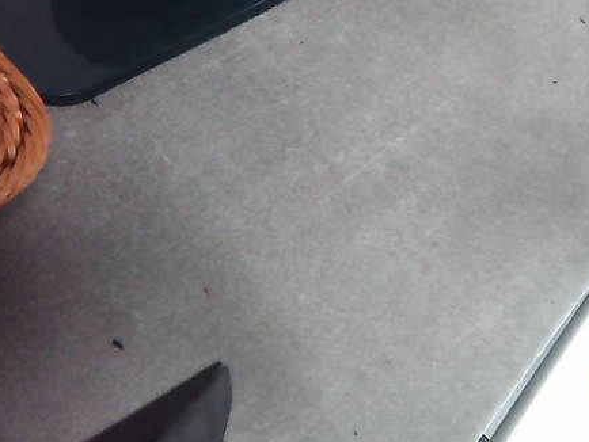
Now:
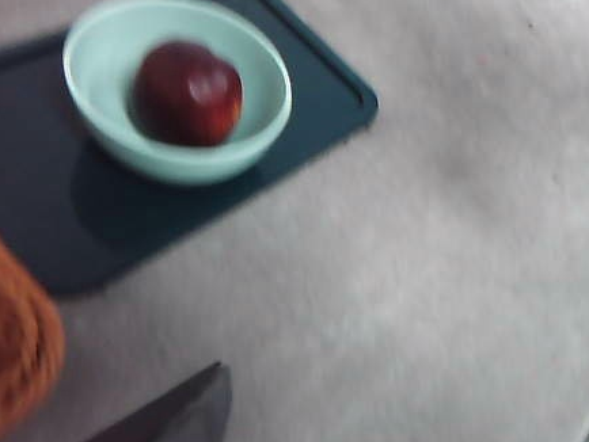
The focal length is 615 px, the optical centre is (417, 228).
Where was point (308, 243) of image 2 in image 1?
[314, 67]
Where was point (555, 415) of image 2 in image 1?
[571, 255]
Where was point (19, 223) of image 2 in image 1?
[0, 21]
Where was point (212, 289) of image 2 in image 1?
[211, 106]
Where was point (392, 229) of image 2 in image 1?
[405, 59]
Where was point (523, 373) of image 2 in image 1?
[539, 212]
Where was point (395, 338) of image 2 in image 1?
[407, 169]
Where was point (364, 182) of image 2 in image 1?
[374, 7]
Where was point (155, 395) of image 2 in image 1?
[155, 206]
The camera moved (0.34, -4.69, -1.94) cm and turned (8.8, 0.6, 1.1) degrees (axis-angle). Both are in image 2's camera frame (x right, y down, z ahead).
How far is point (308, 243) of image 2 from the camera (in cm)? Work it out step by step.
Same point in image 1: (314, 67)
Lens distortion: small
Corrected for the turn = (314, 67) rotated by (-8.8, -0.6, -1.1) degrees = (308, 167)
Shift in y = 167 - 243 = -76 px
Pixels from centre = 167 - 228 = -61 px
Depth = (focal length * move down - pixels from centre * move ahead) / shift = (615 * (-4.69) - (-61) * (-1.94)) / (-76) = (-2884.35 - 118.34) / (-76) = -3002.69 / (-76) = 39.5 cm
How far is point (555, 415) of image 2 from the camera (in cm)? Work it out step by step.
Same point in image 1: (571, 255)
Lens distortion: small
Corrected for the turn = (571, 255) rotated by (-8.8, -0.6, -1.1) degrees = (568, 348)
Shift in y = 348 - 415 = -67 px
Pixels from centre = 348 - 228 = 120 px
Depth = (focal length * move down - pixels from centre * move ahead) / shift = (615 * (-4.69) - 120 * (-1.94)) / (-67) = (-2884.35 - (-232.8)) / (-67) = -2651.55 / (-67) = 39.6 cm
